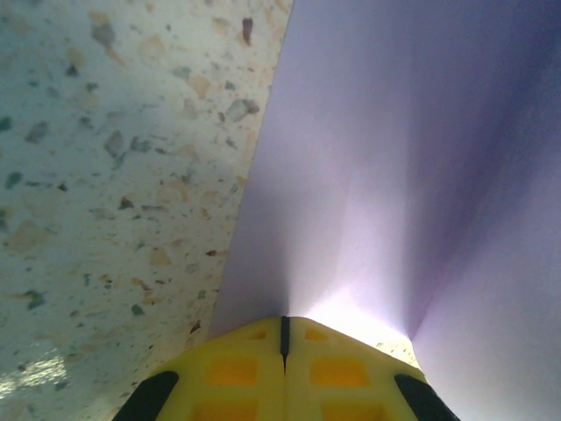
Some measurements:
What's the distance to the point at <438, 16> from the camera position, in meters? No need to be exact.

0.07 meters

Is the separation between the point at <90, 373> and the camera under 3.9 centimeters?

no

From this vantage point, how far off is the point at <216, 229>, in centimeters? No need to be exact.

7 centimeters

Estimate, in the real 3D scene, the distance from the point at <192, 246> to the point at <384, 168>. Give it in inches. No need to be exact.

2 inches

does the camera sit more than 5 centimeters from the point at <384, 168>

yes

